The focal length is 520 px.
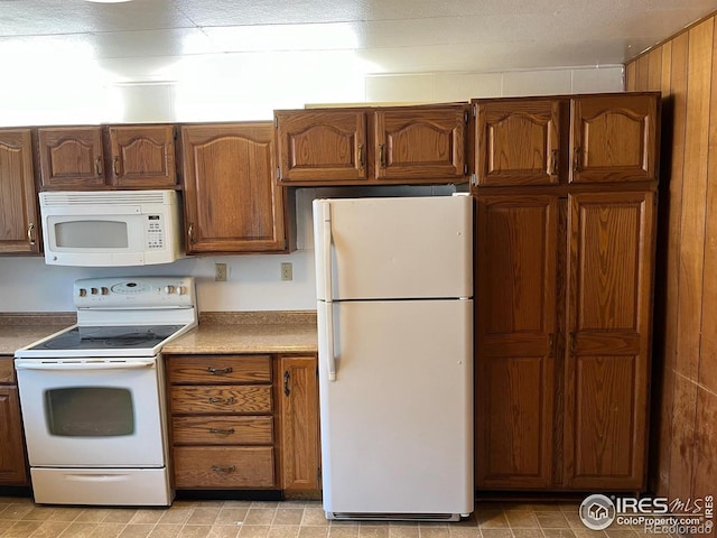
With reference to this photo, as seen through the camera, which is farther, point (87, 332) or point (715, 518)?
point (87, 332)

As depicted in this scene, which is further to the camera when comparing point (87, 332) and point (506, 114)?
point (87, 332)

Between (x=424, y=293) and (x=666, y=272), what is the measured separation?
113 centimetres

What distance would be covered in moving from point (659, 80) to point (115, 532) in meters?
3.27

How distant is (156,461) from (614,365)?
2.22 m

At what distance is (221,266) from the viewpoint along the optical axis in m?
3.01

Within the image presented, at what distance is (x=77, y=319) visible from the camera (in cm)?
301

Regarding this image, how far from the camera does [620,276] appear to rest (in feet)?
7.79

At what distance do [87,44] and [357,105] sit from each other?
1.26 metres

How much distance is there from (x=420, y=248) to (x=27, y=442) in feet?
7.02

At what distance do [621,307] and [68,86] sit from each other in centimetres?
315

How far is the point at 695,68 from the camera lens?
2.12 meters

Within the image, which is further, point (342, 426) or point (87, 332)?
point (87, 332)

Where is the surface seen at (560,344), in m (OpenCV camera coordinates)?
(0.94, 0.35, 2.43)

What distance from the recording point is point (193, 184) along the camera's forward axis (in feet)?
8.77

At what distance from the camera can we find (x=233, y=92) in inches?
115

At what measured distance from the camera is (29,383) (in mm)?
2512

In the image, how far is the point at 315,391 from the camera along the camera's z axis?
2.51 metres

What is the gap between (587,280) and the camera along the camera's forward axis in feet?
7.82

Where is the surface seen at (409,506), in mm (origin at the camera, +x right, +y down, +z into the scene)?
(234, 1087, 2395)

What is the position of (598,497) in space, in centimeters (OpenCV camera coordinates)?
(117, 111, 254)
